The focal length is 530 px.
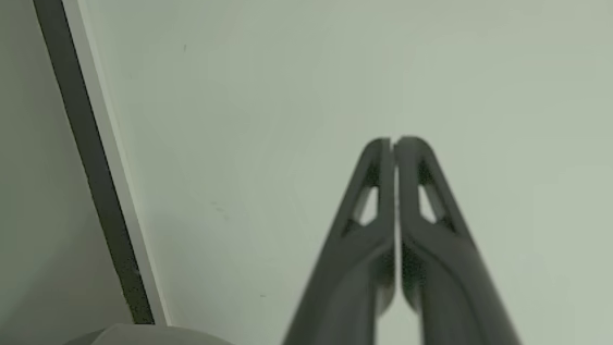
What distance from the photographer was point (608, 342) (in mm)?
978

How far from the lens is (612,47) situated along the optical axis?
661 millimetres

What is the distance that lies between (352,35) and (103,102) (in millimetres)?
387

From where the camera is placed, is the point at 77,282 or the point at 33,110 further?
the point at 77,282

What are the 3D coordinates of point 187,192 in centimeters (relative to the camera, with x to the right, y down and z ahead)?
(-19.1, 3.0, 91.4)

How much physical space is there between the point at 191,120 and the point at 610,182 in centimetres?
65.9

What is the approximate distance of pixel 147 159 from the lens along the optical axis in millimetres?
889

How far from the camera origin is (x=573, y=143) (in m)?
0.753

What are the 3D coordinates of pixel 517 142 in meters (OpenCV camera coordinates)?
(0.319, -0.044, 0.767)

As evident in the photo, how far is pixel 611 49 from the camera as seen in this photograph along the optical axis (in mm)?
663

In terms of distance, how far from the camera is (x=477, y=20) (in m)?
0.673

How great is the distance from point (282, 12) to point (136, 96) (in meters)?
0.265

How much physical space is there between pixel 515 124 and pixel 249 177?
0.425 metres

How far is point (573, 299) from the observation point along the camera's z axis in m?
0.928

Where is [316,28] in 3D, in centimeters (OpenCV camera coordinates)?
(1.3, -19.7, 71.6)

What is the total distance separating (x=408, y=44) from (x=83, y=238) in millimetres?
614

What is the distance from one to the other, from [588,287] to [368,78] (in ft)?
1.838

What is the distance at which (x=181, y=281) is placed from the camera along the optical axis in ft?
3.403

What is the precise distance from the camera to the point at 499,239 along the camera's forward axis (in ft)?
2.866

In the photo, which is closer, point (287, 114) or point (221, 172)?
point (287, 114)
